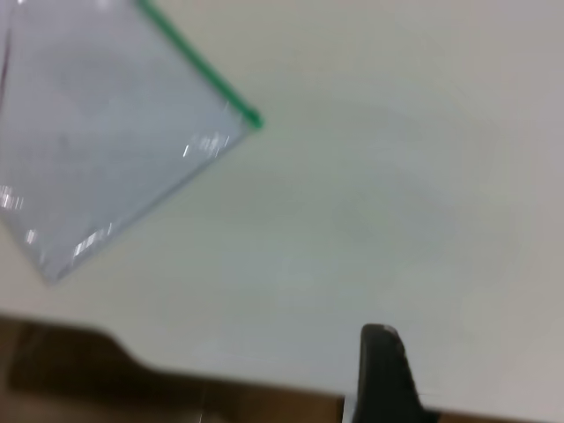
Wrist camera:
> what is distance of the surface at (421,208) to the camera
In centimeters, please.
49.1
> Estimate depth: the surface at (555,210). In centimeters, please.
49.2
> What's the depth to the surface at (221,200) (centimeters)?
49.2
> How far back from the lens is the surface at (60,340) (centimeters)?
49.0
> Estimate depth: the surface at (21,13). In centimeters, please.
56.2
